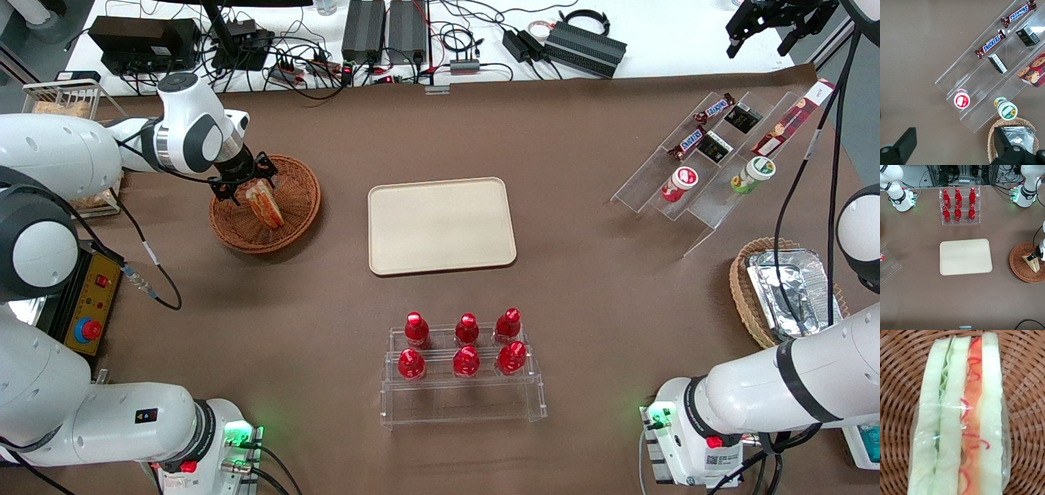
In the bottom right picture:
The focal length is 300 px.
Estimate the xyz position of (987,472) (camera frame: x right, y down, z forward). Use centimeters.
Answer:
(1.3, 3.1, 15.5)

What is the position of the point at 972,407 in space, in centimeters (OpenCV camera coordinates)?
(0.6, -0.3, 17.6)

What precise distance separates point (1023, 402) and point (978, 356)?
0.059 m

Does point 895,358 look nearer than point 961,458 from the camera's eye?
No

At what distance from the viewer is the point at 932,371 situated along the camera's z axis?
197mm

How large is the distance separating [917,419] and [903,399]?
0.067 metres

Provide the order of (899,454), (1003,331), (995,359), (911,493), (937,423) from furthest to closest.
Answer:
(899,454)
(1003,331)
(995,359)
(937,423)
(911,493)

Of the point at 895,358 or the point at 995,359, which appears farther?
the point at 895,358

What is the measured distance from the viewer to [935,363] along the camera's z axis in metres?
0.200

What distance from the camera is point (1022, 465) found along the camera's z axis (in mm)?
244

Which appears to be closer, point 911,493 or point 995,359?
point 911,493

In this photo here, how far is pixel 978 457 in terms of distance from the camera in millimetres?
159

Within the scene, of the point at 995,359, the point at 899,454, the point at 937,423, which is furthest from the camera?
the point at 899,454

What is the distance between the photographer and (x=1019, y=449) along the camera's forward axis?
0.242 meters

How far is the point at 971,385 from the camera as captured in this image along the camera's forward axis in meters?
0.185

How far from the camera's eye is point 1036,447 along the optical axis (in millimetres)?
240

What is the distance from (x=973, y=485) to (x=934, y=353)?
3.87 inches

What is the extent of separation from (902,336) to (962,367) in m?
0.067

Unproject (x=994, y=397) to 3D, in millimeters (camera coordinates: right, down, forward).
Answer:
(19, -9, 180)

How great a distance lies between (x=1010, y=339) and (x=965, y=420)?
9.0cm

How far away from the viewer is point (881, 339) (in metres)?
0.236

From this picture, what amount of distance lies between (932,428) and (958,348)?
2.58 inches

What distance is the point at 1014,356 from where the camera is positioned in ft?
0.756
